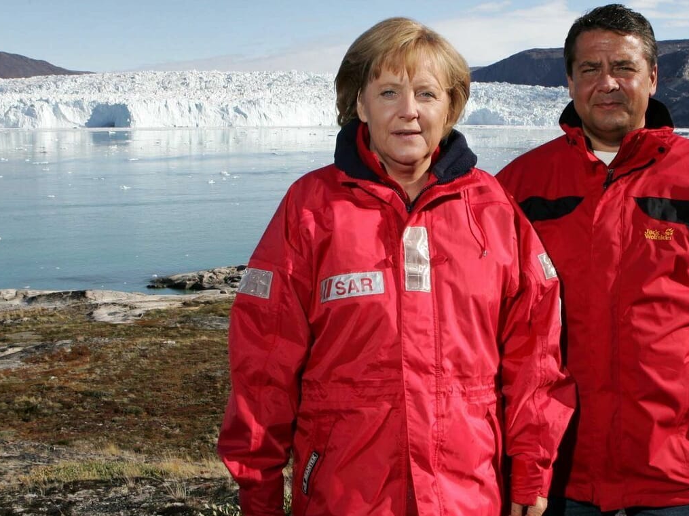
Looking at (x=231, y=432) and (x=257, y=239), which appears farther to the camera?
(x=257, y=239)

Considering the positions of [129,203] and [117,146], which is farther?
[117,146]

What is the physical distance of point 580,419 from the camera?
88.2 inches

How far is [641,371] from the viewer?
2151 mm

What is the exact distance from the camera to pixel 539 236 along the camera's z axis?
2.35 m

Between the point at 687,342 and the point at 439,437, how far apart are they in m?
0.80

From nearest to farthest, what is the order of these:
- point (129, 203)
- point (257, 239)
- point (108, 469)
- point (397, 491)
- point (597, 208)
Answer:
point (397, 491) < point (597, 208) < point (108, 469) < point (257, 239) < point (129, 203)

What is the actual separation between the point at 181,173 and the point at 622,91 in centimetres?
3962

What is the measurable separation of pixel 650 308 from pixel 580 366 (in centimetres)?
25

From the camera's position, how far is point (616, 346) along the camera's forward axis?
2.19 meters

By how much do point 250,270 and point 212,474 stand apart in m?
3.94

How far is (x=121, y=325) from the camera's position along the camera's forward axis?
1566 centimetres

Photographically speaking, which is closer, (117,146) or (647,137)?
(647,137)

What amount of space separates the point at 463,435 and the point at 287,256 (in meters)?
0.61

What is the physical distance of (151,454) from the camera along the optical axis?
8.11m

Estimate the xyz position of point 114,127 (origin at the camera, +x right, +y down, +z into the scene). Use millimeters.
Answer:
(-21952, -12434, 75520)

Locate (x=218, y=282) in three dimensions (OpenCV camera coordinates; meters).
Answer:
(-3.30, 0.64, 20.63)

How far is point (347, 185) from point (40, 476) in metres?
4.41

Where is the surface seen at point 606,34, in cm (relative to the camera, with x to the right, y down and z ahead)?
(78, -67, 234)

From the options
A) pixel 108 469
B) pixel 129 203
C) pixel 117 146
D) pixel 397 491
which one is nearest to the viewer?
pixel 397 491

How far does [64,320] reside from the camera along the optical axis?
16697 millimetres

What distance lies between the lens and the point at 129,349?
13.4 m

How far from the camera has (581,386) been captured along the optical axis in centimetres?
223
